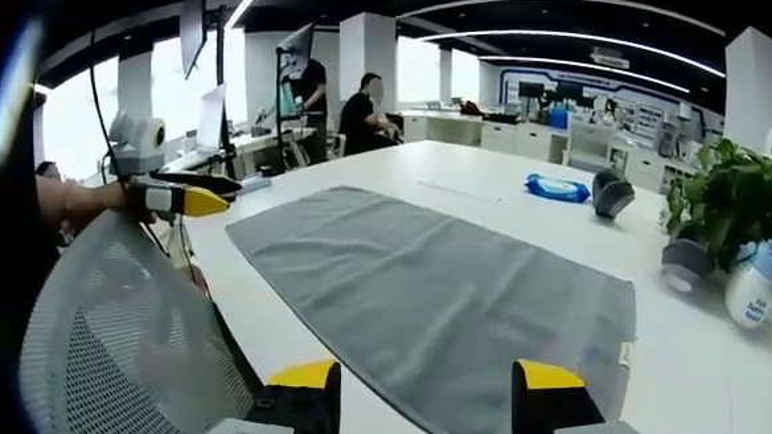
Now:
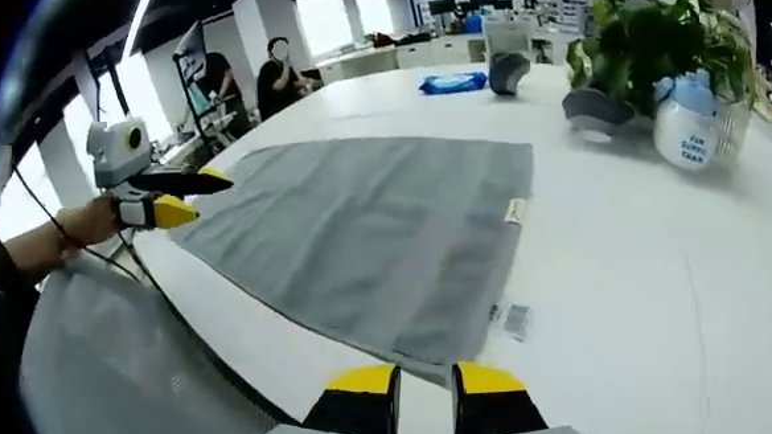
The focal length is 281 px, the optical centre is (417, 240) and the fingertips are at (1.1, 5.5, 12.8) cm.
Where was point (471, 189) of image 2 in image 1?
[588, 321]
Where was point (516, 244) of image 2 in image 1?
[626, 387]
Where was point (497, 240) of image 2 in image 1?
[612, 380]
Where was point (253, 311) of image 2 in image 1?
[359, 393]
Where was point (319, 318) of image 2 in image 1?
[445, 425]
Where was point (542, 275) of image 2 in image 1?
[641, 417]
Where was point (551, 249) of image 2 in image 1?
[648, 394]
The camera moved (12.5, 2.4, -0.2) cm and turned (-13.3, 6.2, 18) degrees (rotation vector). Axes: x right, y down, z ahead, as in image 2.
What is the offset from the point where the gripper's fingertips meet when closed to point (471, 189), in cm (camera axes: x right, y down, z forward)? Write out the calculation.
Match in image 1: (588, 321)
Lens distortion: too large to triangulate
Depth by eye ≈ 31.5 cm
Right of the camera ≈ 6.2 cm
Down from the camera ≈ -5.9 cm
From the fingertips = (right, down, depth) - fingertips = (6.2, -5.9, 31.5) - (1.1, 5.5, 12.8) = (5.1, -11.4, 18.7) cm
Would closing now pinch that exact spot? no
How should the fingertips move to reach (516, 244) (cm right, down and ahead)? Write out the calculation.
Match in image 1: (626, 387)
Lens distortion: too large to triangulate
Depth by eye ≈ 24.4 cm
Right of the camera ≈ 8.9 cm
Down from the camera ≈ 0.3 cm
From the fingertips = (right, down, depth) - fingertips = (8.9, 0.3, 24.4) - (1.1, 5.5, 12.8) = (7.8, -5.2, 11.6) cm
Would closing now pinch that exact spot? no
